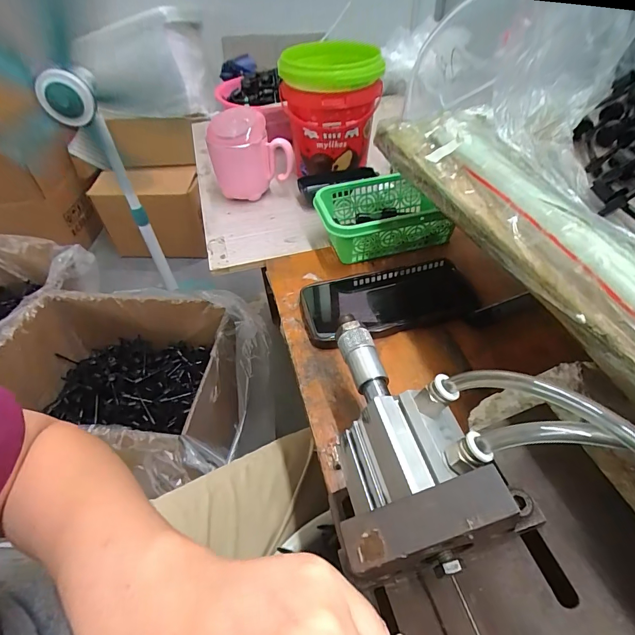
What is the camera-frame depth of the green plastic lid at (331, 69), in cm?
47.8
